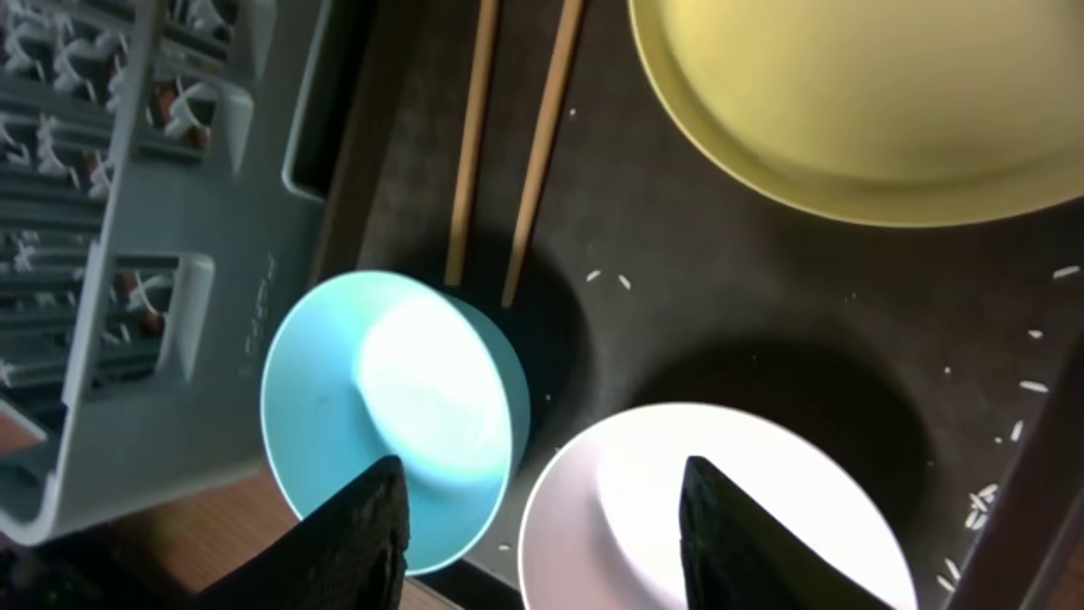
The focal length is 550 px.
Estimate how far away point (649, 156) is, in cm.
21.6
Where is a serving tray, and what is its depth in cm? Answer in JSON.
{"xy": [1034, 390], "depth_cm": 17.3}
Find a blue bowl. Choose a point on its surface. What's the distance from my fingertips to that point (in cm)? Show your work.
Where the fingertips would meet: at (535, 504), depth ≈ 9.5 cm
Blue bowl: at (398, 407), depth ≈ 26.1 cm
Forward = object depth − fingertip depth = 26.1 − 9.5 = 16.6 cm
Right of the fingertips ≈ -6.5 cm
Down from the fingertips ≈ 1.5 cm
Straight-line distance = √(forward² + right² + down²) = √(16.6² + (-6.5)² + 1.5²) = 17.9 cm
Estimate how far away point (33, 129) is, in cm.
34.0
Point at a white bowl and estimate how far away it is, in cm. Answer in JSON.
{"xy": [619, 492], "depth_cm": 22.4}
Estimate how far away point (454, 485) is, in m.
0.250
